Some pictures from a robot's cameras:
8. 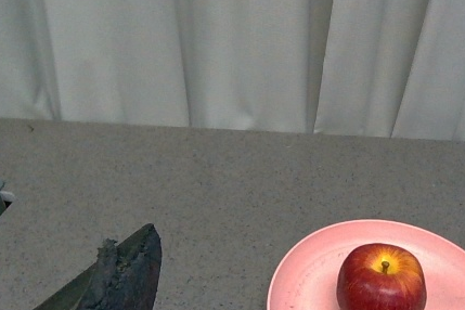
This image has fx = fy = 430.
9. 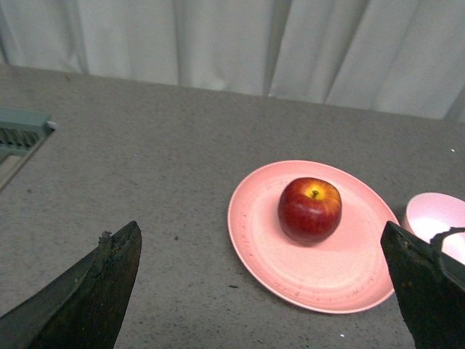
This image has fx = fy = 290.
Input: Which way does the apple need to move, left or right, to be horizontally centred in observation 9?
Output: Left
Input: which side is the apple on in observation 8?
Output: Right
